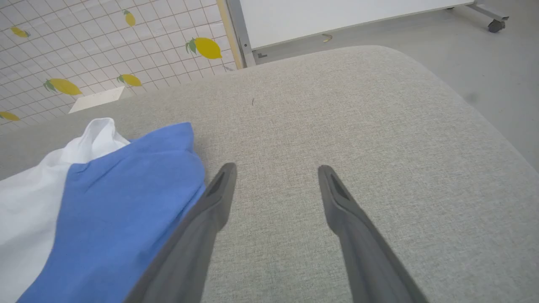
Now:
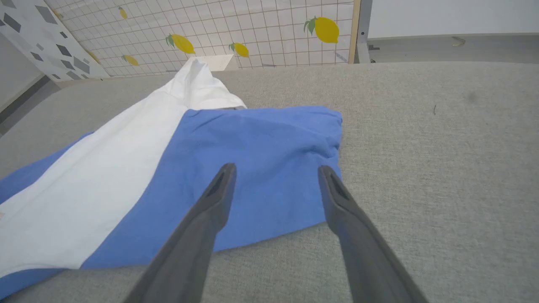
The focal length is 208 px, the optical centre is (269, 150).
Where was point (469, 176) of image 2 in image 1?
[267, 146]
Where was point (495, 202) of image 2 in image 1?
[284, 160]
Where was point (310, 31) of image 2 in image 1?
[193, 51]
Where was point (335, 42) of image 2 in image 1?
[220, 57]
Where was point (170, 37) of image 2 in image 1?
[48, 82]
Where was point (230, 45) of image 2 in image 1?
[118, 78]
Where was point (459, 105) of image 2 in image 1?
[270, 94]
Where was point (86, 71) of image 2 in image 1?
out of view
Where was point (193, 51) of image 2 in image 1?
[79, 92]
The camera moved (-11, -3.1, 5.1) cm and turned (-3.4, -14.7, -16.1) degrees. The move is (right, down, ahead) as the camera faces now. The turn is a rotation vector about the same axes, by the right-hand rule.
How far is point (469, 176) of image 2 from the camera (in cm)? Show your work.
Match in image 1: (267, 146)
Lens distortion: too large to triangulate
Depth by eye: about 16.9 cm
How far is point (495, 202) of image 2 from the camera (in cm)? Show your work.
Match in image 1: (284, 160)
Lens distortion: too large to triangulate
Depth by eye: about 15.5 cm
